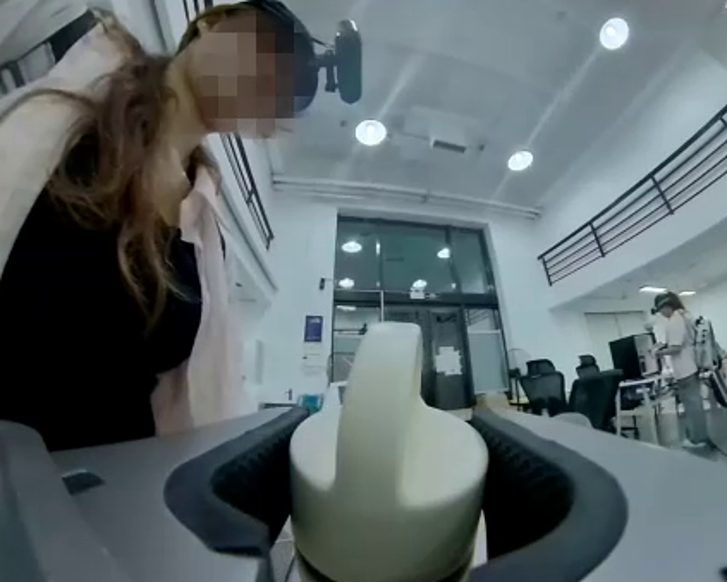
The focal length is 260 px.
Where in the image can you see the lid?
(385,472)

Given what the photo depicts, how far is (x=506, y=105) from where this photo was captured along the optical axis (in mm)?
3646

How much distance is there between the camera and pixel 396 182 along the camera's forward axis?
18.331 feet

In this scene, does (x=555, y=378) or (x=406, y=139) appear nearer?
(x=555, y=378)

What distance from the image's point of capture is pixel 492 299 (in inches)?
207.95

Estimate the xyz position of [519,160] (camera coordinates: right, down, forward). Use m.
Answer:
(3.106, -2.633, 4.300)

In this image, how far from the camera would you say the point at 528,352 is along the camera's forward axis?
15.269 feet

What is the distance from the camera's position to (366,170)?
5396 millimetres

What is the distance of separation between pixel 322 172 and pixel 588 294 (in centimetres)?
625.2

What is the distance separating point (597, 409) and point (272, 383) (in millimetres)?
4401

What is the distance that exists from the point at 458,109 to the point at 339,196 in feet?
9.910

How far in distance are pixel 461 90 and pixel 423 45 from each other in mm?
1020

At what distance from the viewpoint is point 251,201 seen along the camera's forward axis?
4.365 metres

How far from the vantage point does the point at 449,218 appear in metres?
5.622

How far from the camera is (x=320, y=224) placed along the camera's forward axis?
17.668ft

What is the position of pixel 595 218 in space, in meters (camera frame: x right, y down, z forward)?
(4.413, -1.362, 3.739)

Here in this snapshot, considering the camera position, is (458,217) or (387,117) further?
(458,217)

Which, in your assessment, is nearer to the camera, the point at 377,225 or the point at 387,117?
the point at 387,117
